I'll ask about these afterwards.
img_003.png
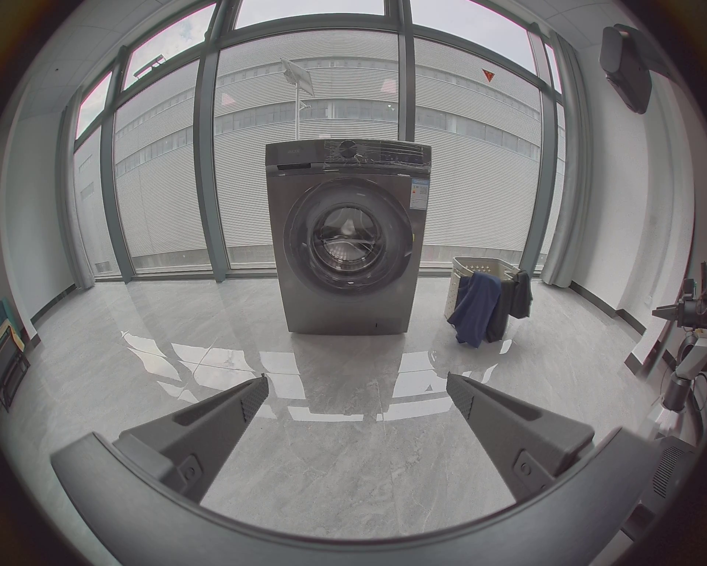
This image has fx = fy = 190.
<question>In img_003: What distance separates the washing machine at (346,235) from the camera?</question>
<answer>2.3 ft</answer>
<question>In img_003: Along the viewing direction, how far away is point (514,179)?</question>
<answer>4.2 ft</answer>
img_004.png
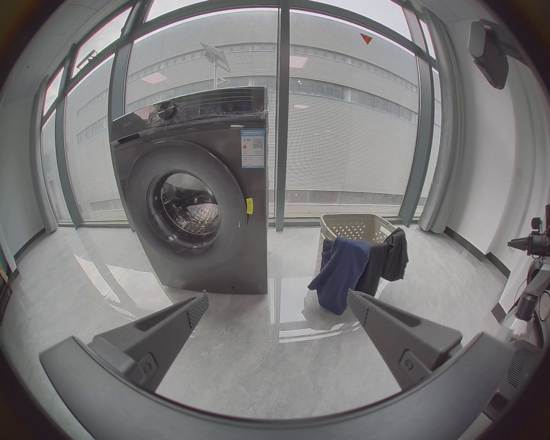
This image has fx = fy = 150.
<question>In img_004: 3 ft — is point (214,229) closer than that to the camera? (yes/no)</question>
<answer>Yes</answer>
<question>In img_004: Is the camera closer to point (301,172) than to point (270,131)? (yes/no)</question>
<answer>No</answer>
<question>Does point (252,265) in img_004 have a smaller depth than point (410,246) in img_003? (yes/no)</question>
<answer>Yes</answer>
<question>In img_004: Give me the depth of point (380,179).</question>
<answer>4.2 ft</answer>
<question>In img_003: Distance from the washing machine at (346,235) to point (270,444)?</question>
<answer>2.5 ft</answer>
